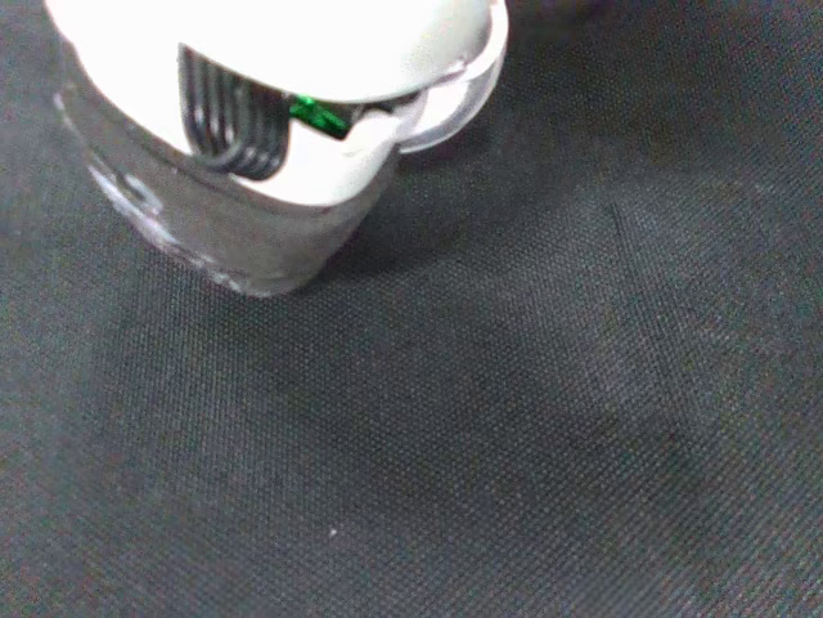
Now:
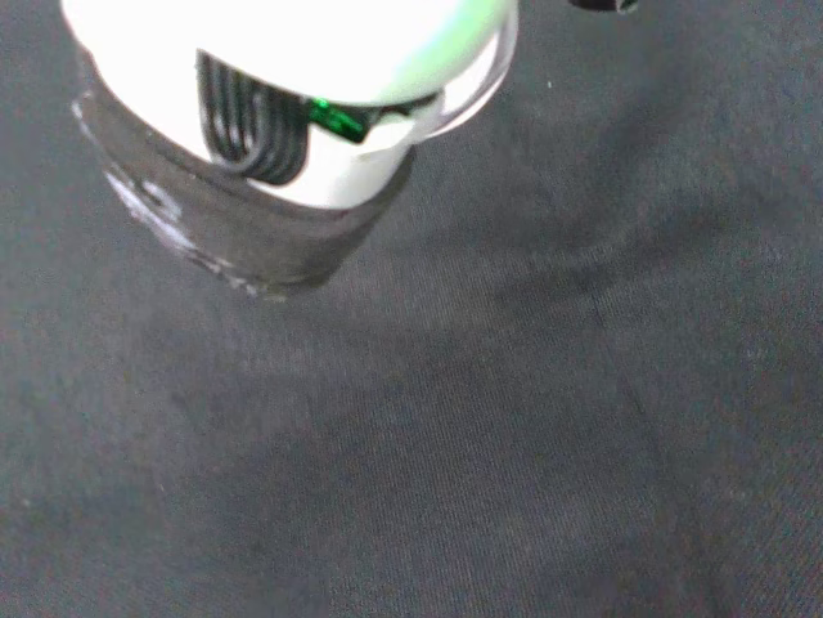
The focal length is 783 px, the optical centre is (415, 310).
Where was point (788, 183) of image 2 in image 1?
out of view
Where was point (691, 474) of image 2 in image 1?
[666, 309]
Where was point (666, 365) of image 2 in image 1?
[659, 184]
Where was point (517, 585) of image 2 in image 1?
[442, 404]
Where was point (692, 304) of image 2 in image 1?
[702, 120]
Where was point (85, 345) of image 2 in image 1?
out of view
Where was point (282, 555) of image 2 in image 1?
[162, 335]
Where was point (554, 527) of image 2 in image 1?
[497, 346]
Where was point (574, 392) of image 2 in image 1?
[545, 200]
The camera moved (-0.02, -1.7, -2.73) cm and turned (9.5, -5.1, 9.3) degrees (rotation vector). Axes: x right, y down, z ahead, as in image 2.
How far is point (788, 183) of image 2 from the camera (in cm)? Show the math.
Match in image 1: out of view, so can't triangulate
Depth by eye ≈ 17.2 cm
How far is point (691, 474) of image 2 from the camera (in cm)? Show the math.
Match in image 1: (666, 309)
Lens distortion: small
Without the rotation = (666, 309) rotated by (-9.5, 5.1, -9.3) degrees = (755, 393)
Disparity in y = 393 − 474 = -81 px
Pixels from centre = 393 − 310 = 83 px
Depth = (focal length × move down − pixels from centre × move ahead) ÷ disparity = (783 × (-1.7) − 83 × (-2.73)) ÷ (-81) = (-1331.1 − (-226.59)) ÷ (-81) = -1104.51 ÷ (-81) = 13.6 cm
